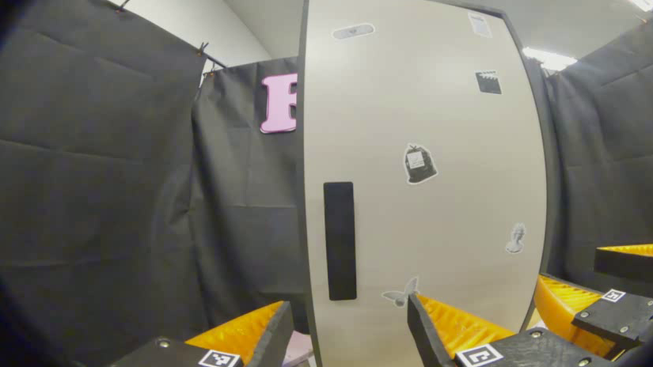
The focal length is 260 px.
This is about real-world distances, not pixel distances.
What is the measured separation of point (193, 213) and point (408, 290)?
0.919 meters

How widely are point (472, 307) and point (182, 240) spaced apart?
0.969 meters

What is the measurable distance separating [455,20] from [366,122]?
0.275m

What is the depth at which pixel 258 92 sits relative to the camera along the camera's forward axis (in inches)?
41.07

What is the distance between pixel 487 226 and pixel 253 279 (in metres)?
0.861

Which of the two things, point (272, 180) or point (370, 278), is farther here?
point (272, 180)

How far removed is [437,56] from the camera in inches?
11.94

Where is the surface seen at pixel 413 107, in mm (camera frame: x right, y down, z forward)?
(115, -114, 307)

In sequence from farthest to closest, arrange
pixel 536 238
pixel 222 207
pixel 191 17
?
pixel 191 17, pixel 222 207, pixel 536 238

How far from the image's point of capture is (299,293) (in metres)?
0.870

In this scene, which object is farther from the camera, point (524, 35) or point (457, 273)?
point (524, 35)

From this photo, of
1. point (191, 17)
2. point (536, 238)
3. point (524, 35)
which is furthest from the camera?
point (524, 35)

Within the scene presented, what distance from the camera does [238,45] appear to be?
1.769 meters

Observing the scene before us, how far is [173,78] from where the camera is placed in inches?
34.50

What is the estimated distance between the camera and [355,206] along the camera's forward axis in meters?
0.307

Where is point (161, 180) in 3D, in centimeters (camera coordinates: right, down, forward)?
(-63.5, -0.1, 82.7)

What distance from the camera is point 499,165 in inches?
11.53

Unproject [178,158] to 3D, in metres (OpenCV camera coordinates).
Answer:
(-0.615, -0.106, 0.916)

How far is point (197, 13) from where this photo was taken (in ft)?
3.778

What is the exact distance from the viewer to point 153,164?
789 millimetres

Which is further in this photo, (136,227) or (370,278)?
(136,227)

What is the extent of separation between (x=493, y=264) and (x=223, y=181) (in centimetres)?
93.9

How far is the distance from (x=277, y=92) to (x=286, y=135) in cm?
24.2
